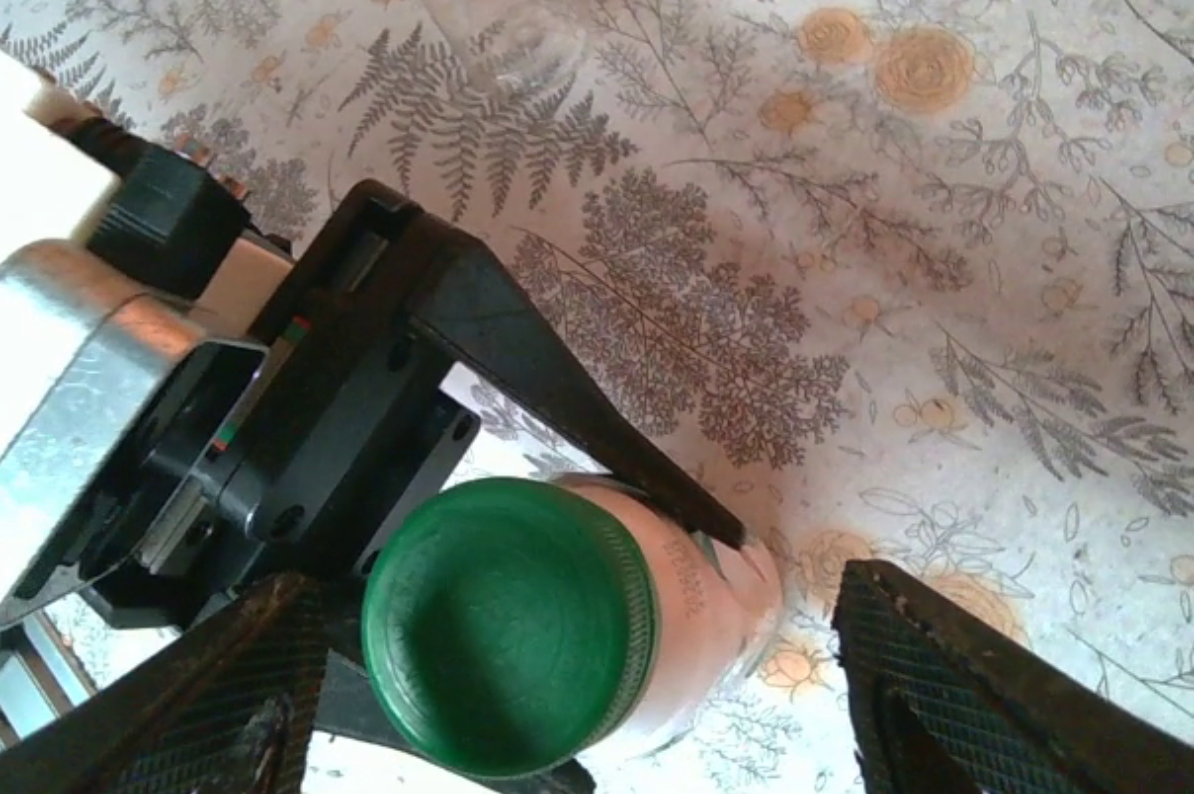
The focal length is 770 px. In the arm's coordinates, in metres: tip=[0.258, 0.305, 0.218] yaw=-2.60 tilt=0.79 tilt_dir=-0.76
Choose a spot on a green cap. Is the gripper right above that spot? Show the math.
Green cap: pixel (509, 623)
Where the gripper would land: (593, 602)
Offset right in the image ≈ -0.012 m
Offset up in the image ≈ -0.002 m
Image right, in the arm's axes = (cos(yaw), sin(yaw)) = (cos(-2.60), sin(-2.60)) = (-0.857, -0.516)
Image up, in the arm's axes = (-sin(yaw), cos(yaw)) = (0.516, -0.857)
Move = offset right · image right + offset up · image up = -0.012 · (-0.857, -0.516) + (-0.002) · (0.516, -0.857) = (0.009, 0.008) m
Target = tip + move = (0.258, 0.305) + (0.009, 0.008) = (0.267, 0.313) m
Length of the move = √(0.009² + 0.008²) = 0.012 m
Lined up (within 0.02 m)? 0.012 < 0.02, so yes
